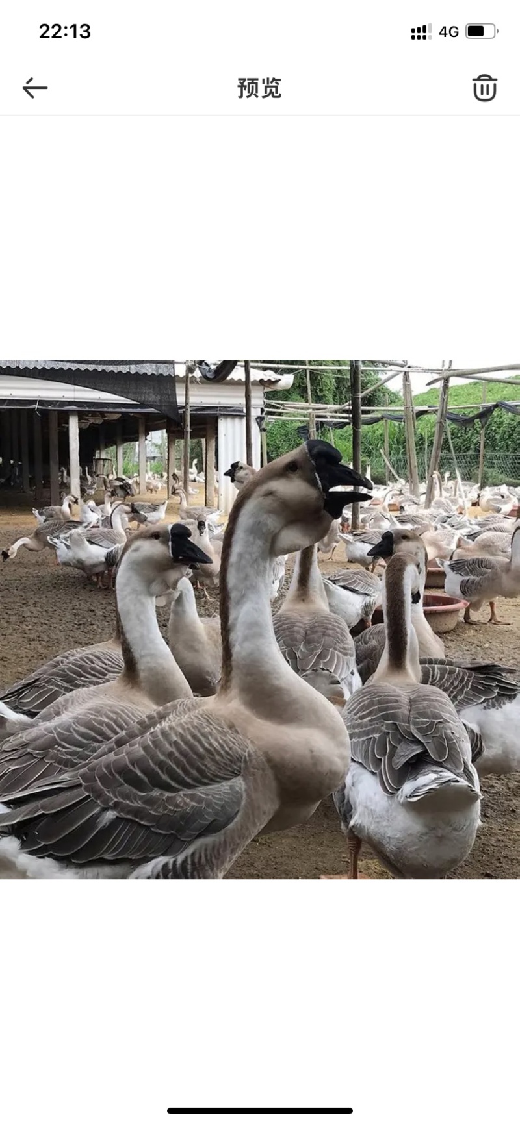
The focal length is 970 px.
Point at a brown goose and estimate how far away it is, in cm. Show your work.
Pixel: (406, 754)
Edges: (393, 556), (415, 876)
Size in pixels = sqrt((415 - 393)**2 + (876 - 556)**2) = 321 px
Actual size ~ 70.0 cm
Depth = focal length * actual size / size in pixels = 970 * 70.0 / 321 = 211.5 cm
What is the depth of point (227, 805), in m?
1.689
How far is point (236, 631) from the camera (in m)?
1.744
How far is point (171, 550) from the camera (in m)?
2.170
